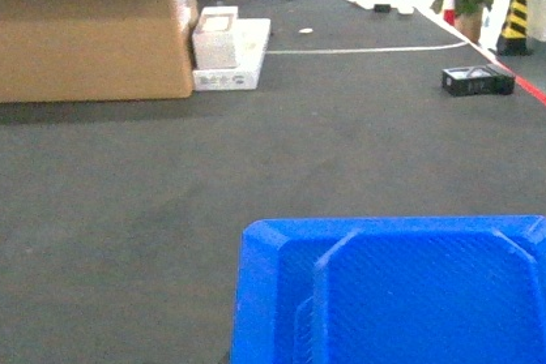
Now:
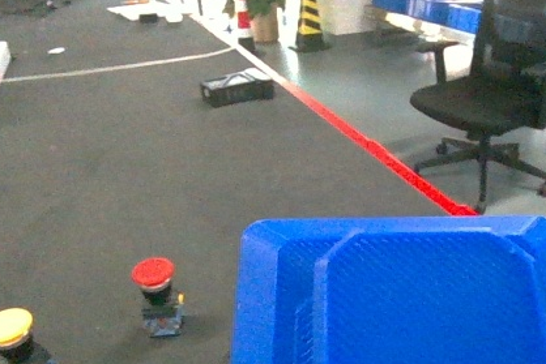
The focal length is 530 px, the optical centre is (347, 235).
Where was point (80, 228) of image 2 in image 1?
[347, 185]
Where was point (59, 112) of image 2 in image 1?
[316, 84]
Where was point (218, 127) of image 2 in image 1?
[461, 114]
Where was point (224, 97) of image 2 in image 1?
[464, 87]
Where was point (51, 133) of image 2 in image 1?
[312, 101]
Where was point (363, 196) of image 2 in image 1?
out of view
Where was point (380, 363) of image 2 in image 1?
on the gripper
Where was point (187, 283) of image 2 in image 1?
hidden
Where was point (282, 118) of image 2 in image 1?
[524, 114]
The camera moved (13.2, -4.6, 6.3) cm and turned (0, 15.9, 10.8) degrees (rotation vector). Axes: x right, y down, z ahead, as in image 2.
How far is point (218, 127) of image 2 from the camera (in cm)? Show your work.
In image 1: (461, 114)
Lens distortion: small
With the camera's turn undone = (461, 114) rotated by (0, -15.9, -10.8) degrees = (289, 111)
Parallax in x = 289 − 218 = 71 px
Pixels from centre = 289 − 347 = -58 px
Depth = (focal length × move right − pixels from centre × move ahead) / parallax = (530 × 13.2 − (-58) × 6.3) / 71 = (6996 − (-365.4)) / 71 = 7361.4 / 71 = 103.7 cm
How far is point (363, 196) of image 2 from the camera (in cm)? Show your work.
In image 1: out of view, so can't triangulate
Depth ≈ 80.5 cm
